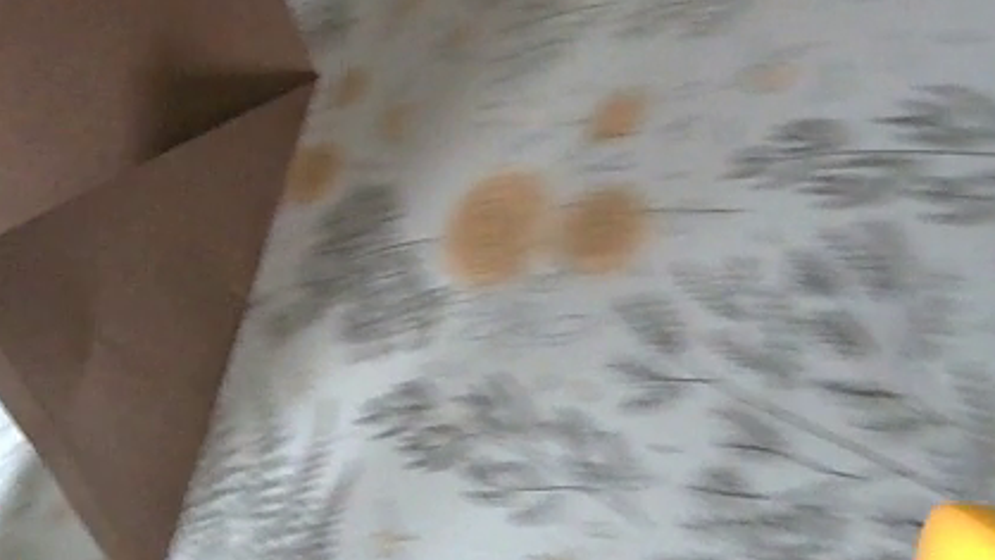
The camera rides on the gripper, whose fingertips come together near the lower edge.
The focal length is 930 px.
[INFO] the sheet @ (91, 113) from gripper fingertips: 0.127 m
